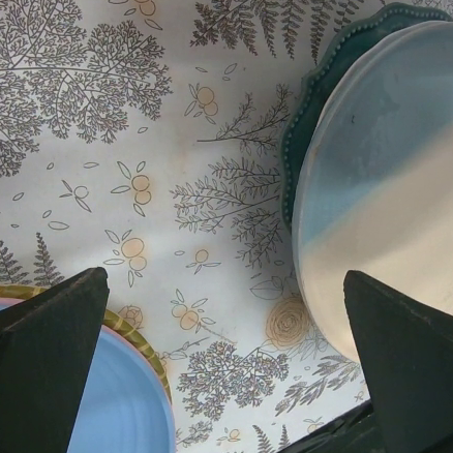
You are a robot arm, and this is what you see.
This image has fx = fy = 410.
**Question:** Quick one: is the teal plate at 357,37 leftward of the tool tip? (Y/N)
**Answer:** N

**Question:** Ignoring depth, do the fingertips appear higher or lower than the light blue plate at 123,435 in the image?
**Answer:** higher

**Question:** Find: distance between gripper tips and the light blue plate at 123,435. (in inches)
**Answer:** 5.0 in

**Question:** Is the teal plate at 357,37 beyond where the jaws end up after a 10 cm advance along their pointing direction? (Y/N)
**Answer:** Y

